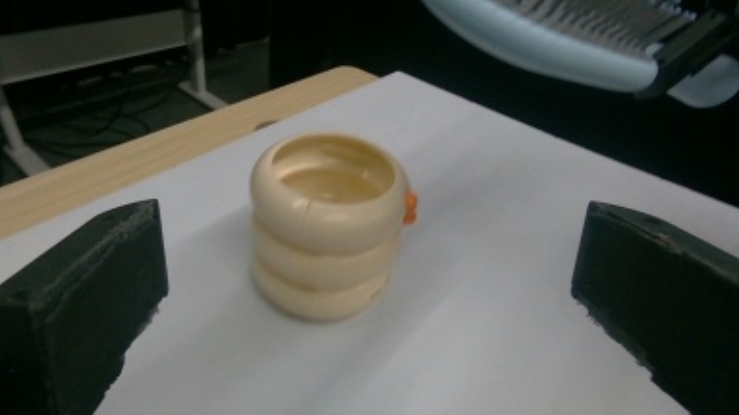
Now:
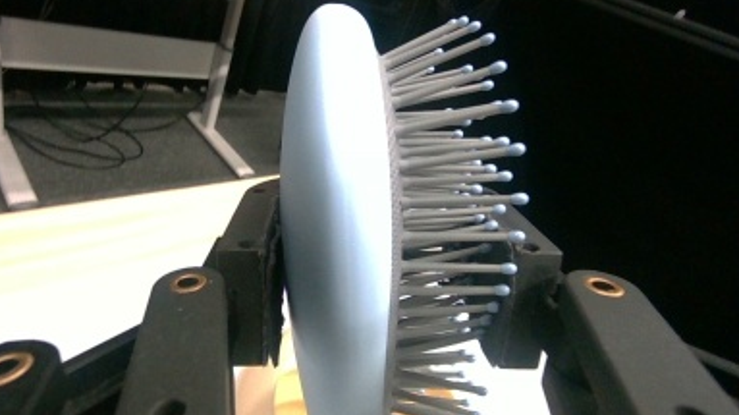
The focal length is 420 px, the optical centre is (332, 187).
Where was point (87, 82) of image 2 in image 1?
[78, 81]
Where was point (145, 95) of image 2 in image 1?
[133, 78]
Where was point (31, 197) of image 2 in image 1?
hidden
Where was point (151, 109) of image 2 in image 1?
[143, 89]
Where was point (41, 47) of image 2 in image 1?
[28, 57]
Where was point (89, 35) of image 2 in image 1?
[66, 33]
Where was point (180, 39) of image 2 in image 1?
[148, 13]
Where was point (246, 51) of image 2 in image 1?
[212, 8]
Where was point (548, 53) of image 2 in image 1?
out of view
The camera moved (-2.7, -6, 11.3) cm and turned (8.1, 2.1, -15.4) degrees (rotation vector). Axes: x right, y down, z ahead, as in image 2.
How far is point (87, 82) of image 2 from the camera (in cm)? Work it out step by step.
Match in image 1: (78, 81)
Lens distortion: small
Without the rotation = (78, 81) rotated by (-8.1, -2.1, 15.4) degrees = (96, 76)
Parallax in x = 96 - 87 = 9 px, too small to triangulate
Depth ≈ 170.8 cm
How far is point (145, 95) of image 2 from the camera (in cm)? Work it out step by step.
Match in image 1: (133, 78)
Lens distortion: small
Without the rotation = (133, 78) rotated by (-8.1, -2.1, 15.4) degrees = (149, 88)
Parallax in y = 88 - 95 = -7 px, too small to triangulate
Depth ≈ 186.9 cm
